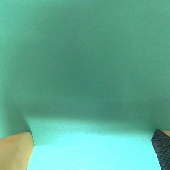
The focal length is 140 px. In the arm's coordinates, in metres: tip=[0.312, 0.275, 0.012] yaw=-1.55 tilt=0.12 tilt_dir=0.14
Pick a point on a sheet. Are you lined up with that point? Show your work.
Sheet: at (91, 64)
Spot straight below the gripper: (94, 137)
Offset right in the image ≈ -0.002 m
Offset up in the image ≈ 0.050 m
Image right, in the arm's axes = (cos(yaw), sin(yaw)) = (cos(-1.55), sin(-1.55)) = (0.021, -1.000)
Image up, in the arm's axes = (-sin(yaw), cos(yaw)) = (1.000, 0.021)
Move = offset right × image right + offset up × image up = -0.002 × (0.021, -1.000) + 0.050 × (1.000, 0.021) = (0.050, 0.003) m
Target = tip + move = (0.312, 0.275) + (0.050, 0.003) = (0.362, 0.278) m
Distance to move = √(0.050² + 0.003²) = 0.050 m
Lined up (within 0.02 m)? 0.050 ≥ 0.02, so no
